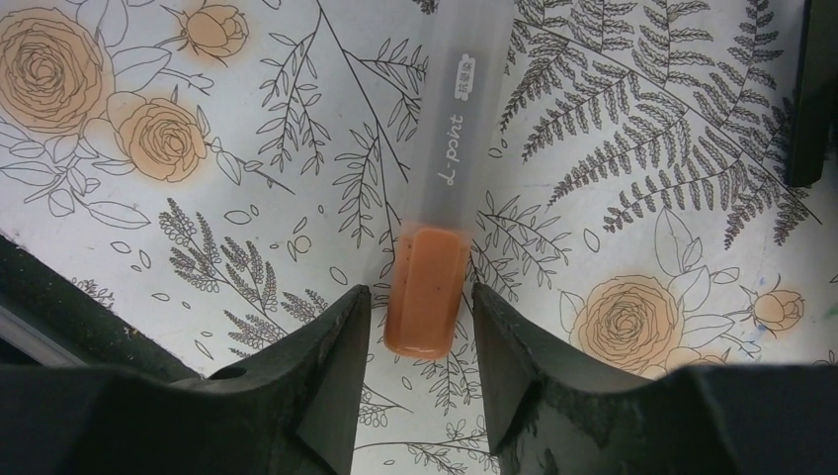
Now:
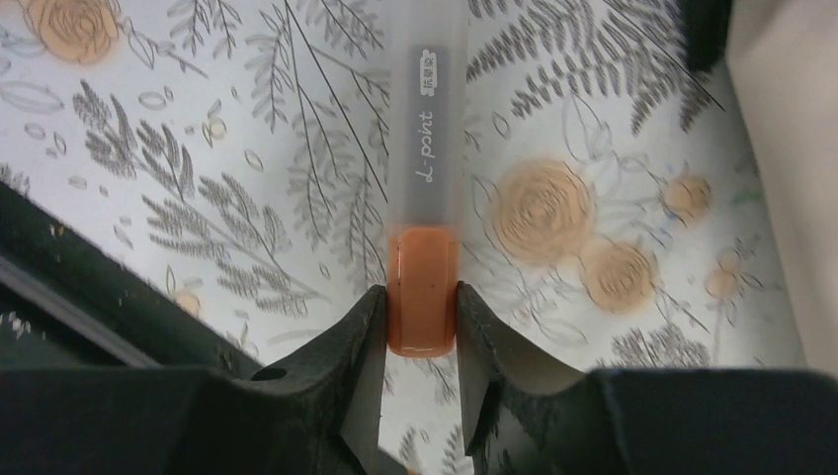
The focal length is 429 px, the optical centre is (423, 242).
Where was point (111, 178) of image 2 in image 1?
[194, 292]
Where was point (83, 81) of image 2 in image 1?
[170, 199]
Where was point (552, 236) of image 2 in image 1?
[639, 348]
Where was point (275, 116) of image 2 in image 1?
[361, 232]
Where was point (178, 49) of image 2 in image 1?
[266, 167]
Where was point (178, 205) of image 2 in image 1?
[261, 319]
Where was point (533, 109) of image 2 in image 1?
[624, 224]
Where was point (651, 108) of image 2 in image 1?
[746, 222]
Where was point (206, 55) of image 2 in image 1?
[293, 173]
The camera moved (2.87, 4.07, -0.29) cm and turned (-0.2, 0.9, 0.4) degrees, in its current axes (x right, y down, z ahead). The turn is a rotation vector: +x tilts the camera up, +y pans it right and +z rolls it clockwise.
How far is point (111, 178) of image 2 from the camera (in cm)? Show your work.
In image 1: (194, 292)
Lens distortion: small
Without the rotation = (194, 292) rotated by (0.2, -0.9, -0.4) degrees = (186, 293)
Disparity in y = 293 - 178 = 115 px
Pixels from centre = 293 - 242 = 51 px
Depth = (focal length × move down - pixels from centre × move ahead) / disparity = (429 × 4.07 - 51 × (-0.29)) / 115 = (1746.03 - (-14.79)) / 115 = 1760.82 / 115 = 15.3 cm
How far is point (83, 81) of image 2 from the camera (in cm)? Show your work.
In image 1: (170, 199)
Lens distortion: small
Without the rotation = (170, 199) rotated by (0.2, -0.9, -0.4) degrees = (160, 199)
Disparity in y = 199 - 81 = 118 px
Pixels from centre = 199 - 242 = -43 px
Depth = (focal length × move down - pixels from centre × move ahead) / disparity = (429 × 4.07 - (-43) × (-0.29)) / 118 = (1746.03 - 12.47) / 118 = 1733.56 / 118 = 14.7 cm
